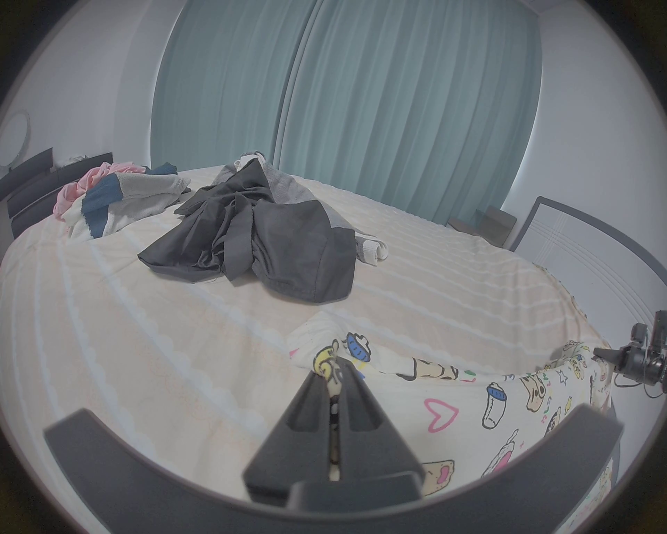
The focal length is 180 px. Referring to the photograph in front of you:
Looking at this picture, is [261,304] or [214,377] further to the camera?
[261,304]

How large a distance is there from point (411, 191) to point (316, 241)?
118.5cm

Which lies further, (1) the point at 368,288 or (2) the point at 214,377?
(1) the point at 368,288

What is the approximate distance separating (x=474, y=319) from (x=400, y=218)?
0.600 meters

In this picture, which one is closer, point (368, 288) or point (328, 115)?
point (368, 288)

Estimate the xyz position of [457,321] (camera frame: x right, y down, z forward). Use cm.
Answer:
(21.4, 9.4, 26.5)

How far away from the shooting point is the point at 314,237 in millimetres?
245

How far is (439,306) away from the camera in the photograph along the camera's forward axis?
290mm

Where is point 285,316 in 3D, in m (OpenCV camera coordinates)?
(-0.055, 0.058, 0.202)

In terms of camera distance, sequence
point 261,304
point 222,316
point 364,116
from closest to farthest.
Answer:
point 222,316, point 261,304, point 364,116

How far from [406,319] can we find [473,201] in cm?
144.4

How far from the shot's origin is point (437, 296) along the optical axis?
31.8cm

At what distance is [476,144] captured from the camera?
34.96 inches

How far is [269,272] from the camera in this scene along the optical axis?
7.94 inches

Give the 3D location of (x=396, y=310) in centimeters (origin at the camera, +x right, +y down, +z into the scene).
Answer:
(9.5, 6.5, 25.8)

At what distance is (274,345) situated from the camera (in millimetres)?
169

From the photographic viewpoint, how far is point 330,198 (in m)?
0.749

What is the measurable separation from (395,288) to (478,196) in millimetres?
1406

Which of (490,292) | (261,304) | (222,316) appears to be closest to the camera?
(222,316)

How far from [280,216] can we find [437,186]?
129.7 centimetres

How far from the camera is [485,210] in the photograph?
3.713 ft

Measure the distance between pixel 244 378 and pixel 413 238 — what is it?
23.79 inches

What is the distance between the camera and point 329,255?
0.248 metres
